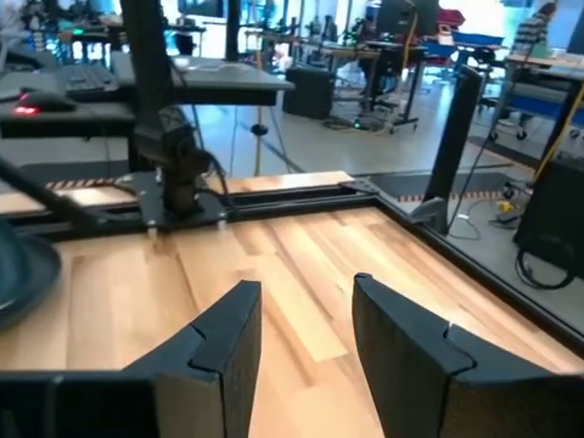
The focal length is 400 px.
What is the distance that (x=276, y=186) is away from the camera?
785mm

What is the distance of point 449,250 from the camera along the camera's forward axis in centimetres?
61.8

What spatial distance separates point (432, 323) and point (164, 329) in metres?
0.393

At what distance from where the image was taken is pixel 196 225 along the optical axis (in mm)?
607

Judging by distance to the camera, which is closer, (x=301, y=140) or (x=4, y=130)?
(x=4, y=130)

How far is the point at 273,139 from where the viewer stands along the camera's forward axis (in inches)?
159.51

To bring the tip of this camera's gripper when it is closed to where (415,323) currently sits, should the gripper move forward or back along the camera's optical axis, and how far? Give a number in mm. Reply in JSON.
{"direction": "back", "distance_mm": 34}

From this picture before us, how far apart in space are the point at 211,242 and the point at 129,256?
11.6cm

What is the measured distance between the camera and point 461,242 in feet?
8.130

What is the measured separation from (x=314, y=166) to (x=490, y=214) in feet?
4.701

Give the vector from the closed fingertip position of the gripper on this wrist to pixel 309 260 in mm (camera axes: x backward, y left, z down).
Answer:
(-461, -19, 42)

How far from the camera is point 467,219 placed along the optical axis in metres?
2.782

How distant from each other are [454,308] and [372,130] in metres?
4.420

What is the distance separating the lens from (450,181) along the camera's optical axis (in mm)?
2405

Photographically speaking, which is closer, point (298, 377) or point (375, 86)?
point (298, 377)

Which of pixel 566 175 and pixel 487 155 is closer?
pixel 566 175

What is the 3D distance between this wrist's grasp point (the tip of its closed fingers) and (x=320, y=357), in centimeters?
32.7

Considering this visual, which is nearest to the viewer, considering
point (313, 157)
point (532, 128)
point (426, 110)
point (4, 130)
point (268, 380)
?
point (268, 380)

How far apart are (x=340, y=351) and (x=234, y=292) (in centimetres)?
35.9

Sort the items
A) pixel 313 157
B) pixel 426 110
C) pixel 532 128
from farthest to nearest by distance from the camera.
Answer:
pixel 426 110 > pixel 532 128 > pixel 313 157

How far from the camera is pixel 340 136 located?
14.323 ft

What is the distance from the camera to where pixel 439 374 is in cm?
6.1

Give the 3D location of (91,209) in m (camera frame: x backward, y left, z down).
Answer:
(-0.562, 0.293, -0.013)

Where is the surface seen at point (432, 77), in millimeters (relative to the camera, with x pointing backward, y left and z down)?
(-5407, -1898, -1921)

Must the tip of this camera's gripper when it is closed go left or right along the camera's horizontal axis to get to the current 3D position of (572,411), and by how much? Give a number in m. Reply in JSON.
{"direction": "right", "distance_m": 0.021}

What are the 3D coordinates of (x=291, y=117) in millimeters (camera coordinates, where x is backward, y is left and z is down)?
(-4858, 14, -1250)

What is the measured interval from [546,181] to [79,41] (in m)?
4.042
